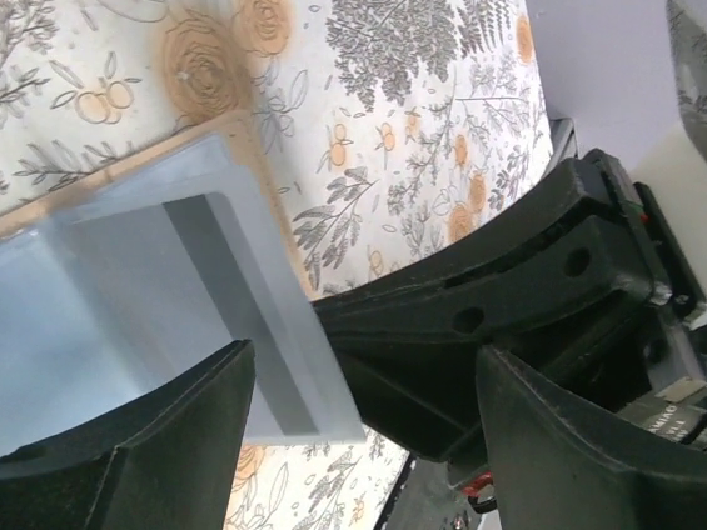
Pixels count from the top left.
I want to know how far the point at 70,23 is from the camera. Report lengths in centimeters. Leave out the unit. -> 15.9
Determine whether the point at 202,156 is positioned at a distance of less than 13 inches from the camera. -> yep
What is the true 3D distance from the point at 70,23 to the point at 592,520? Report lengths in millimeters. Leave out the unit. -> 178
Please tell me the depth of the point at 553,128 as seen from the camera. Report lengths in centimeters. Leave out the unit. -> 59.6
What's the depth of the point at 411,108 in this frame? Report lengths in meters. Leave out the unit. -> 0.317
